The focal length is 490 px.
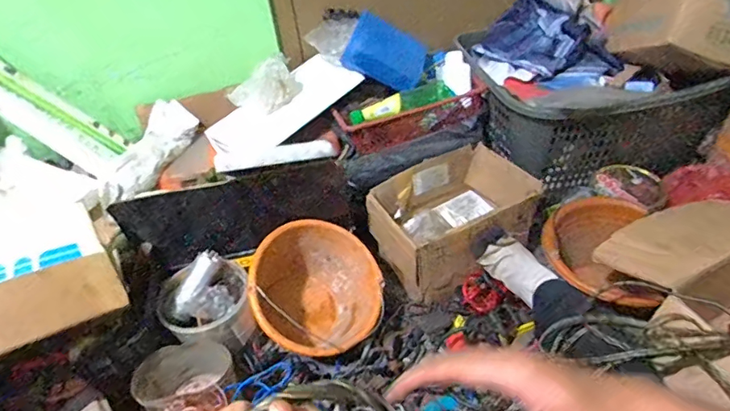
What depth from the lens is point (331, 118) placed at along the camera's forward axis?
1074 mm

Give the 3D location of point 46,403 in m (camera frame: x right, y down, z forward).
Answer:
(-0.535, 0.332, 0.821)

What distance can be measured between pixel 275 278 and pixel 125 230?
0.296 meters

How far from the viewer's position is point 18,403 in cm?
82.1

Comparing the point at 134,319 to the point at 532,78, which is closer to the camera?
the point at 134,319

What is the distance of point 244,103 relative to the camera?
1.039 metres

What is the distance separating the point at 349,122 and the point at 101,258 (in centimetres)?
53.7

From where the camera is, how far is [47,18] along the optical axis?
98.9 centimetres

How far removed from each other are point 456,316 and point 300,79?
0.603 metres

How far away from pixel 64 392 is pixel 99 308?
217mm

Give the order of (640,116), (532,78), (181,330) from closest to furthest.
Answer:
(181,330)
(640,116)
(532,78)

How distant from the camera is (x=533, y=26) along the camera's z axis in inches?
45.71

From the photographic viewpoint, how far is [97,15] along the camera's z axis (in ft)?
3.335

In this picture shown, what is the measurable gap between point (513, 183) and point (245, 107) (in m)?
0.600

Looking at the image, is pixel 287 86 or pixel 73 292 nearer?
pixel 73 292

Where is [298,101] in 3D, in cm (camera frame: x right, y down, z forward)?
(-14.5, -22.6, 106.7)

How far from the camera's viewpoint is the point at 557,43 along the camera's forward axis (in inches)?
44.00

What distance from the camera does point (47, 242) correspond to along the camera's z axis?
72.3 cm

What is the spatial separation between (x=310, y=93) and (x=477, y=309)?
0.571 m

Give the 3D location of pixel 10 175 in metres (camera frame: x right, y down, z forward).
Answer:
(-0.718, -0.061, 0.988)

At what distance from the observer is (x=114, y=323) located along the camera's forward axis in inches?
33.49

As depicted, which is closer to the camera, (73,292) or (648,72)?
(73,292)

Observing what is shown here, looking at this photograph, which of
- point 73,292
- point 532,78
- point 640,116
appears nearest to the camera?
point 73,292
